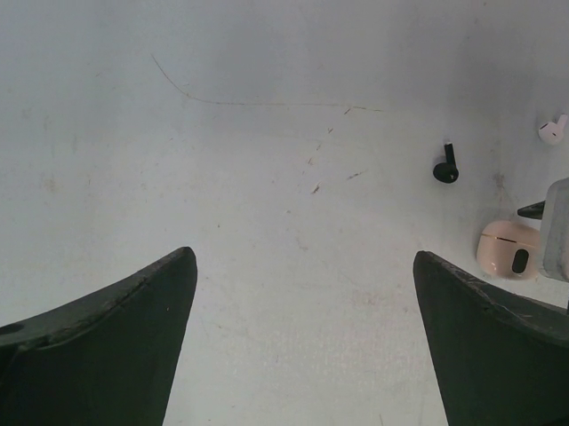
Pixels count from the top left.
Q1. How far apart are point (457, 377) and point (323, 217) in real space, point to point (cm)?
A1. 18.2

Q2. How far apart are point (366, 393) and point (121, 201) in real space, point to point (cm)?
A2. 23.1

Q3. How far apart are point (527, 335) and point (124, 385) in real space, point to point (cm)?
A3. 9.8

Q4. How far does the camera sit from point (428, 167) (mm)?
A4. 290

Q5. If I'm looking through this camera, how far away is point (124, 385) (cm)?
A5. 10.3

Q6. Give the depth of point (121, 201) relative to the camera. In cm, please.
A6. 26.4

